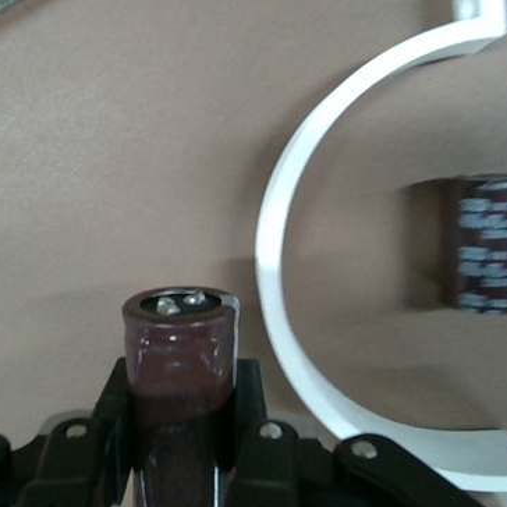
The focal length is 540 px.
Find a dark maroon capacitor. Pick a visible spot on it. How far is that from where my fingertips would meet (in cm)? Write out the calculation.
Where the fingertips would meet: pixel (186, 409), depth ~ 16.4 cm
Dark maroon capacitor: pixel (486, 230), depth ~ 17.8 cm
Ahead = object depth - fingertip depth = 17.8 - 16.4 = 1.4 cm
Right of the fingertips ~ 9.9 cm
Down from the fingertips ~ -5.4 cm
Distance = sqrt(ahead**2 + right**2 + down**2) = sqrt(1.4**2 + 9.9**2 + (-5.4)**2) = 11.4 cm
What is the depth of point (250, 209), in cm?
20.9
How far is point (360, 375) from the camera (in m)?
0.214
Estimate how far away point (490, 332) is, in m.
0.211
